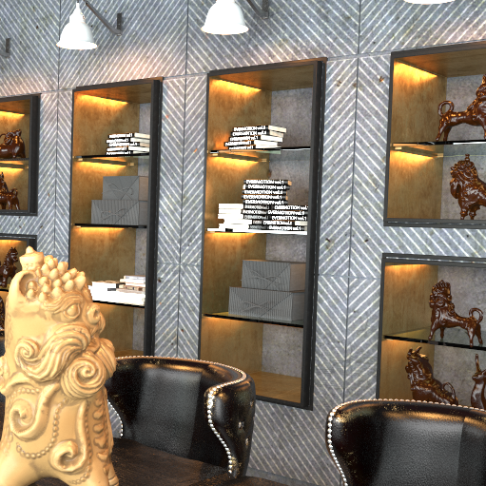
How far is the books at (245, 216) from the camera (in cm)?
487.0
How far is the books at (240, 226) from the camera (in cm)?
485.2
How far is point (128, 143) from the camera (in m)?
5.46
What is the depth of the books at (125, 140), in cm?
551.7
